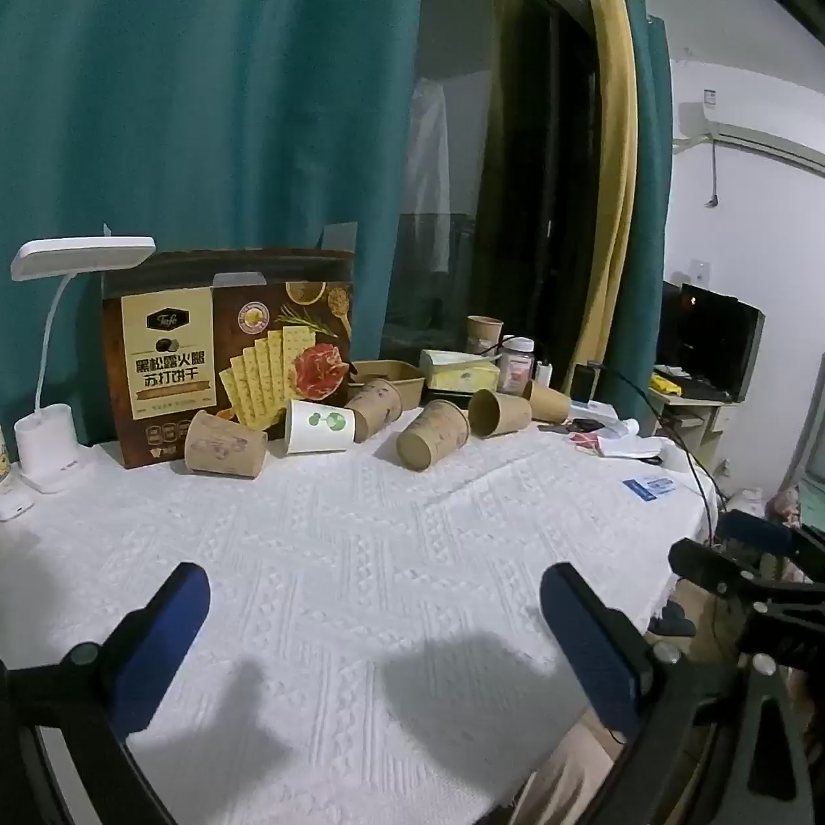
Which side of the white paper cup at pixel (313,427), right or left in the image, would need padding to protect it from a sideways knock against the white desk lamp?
Left.
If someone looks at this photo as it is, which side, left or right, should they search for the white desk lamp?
Left.
